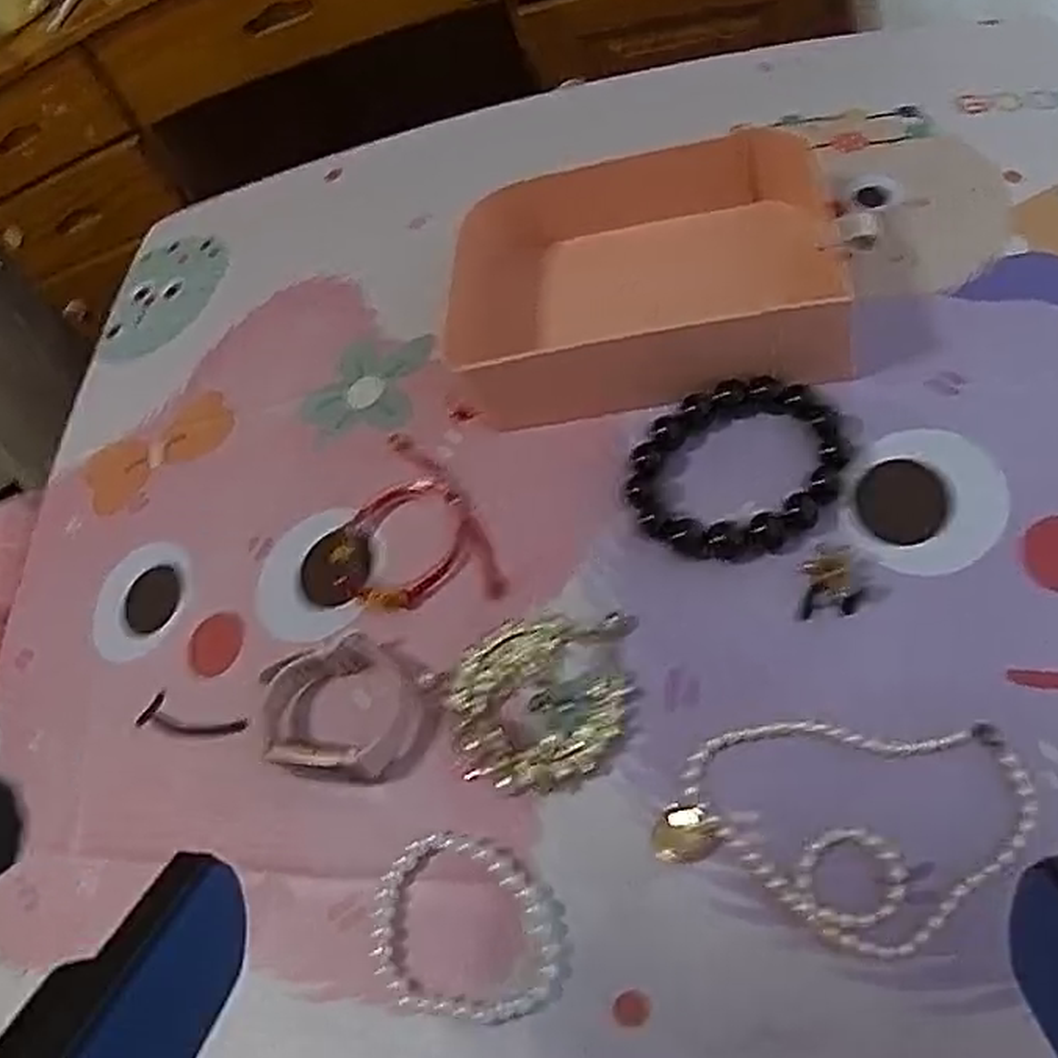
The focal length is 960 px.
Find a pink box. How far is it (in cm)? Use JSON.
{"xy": [654, 276], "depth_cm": 45.1}
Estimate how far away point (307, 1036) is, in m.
0.319
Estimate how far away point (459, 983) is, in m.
0.316
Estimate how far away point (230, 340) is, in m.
0.525
